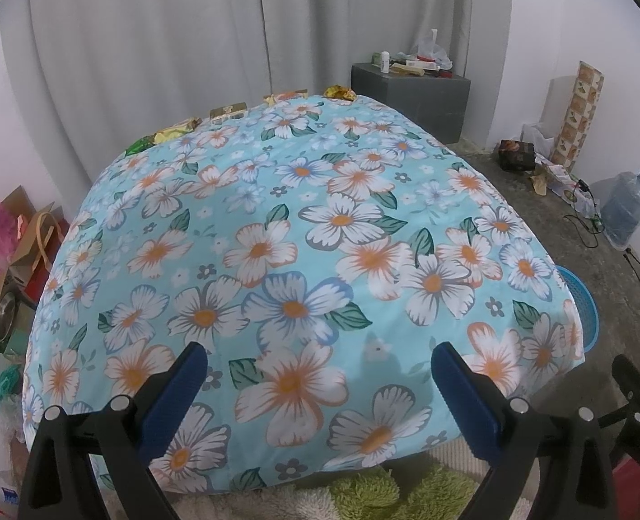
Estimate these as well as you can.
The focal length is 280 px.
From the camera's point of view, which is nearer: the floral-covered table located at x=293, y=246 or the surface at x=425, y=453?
the surface at x=425, y=453
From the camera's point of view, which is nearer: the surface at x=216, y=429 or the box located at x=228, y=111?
the surface at x=216, y=429
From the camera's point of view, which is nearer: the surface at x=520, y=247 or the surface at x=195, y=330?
the surface at x=195, y=330
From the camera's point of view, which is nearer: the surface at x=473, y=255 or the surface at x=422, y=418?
the surface at x=422, y=418
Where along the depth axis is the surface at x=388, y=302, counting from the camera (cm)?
19.5 cm
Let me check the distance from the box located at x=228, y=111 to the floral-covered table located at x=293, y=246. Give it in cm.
40.0 cm
